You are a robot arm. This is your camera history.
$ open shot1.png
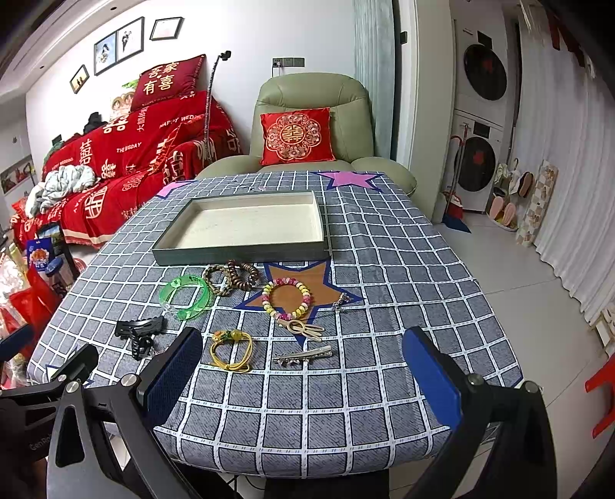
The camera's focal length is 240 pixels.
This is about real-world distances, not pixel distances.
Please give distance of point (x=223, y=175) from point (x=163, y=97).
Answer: approx. 122 centimeters
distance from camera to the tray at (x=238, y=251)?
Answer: approx. 35 centimeters
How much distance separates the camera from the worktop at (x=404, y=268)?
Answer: approx. 35 centimeters
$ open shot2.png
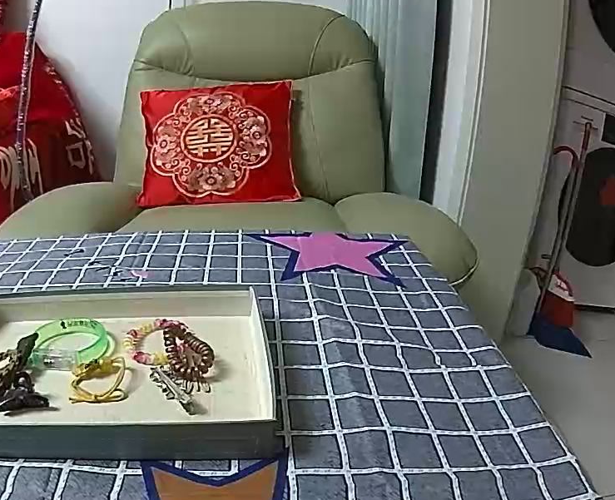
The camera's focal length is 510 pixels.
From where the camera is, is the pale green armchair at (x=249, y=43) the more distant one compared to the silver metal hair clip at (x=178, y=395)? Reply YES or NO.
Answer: YES
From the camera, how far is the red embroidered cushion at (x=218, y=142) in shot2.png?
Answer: approx. 129 centimeters
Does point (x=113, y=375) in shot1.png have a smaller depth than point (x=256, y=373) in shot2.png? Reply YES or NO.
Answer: YES
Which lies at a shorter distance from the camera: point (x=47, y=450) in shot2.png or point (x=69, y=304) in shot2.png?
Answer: point (x=47, y=450) in shot2.png
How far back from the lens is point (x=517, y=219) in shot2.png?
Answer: approx. 147 centimeters
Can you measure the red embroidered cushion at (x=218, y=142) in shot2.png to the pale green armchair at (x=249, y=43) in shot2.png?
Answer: approx. 40 centimeters
